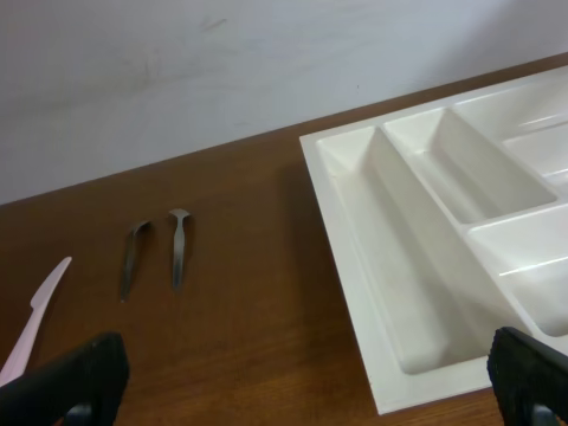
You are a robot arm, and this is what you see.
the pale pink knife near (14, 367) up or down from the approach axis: Down.
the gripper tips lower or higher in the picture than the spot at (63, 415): Higher.
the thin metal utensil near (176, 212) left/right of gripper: Left.
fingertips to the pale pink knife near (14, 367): 36.3cm.
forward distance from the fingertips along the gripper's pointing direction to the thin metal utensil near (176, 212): 35.7cm.
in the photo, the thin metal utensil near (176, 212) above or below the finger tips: Above.
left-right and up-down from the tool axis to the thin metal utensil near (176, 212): Left by 16.7cm, down by 13.5cm.
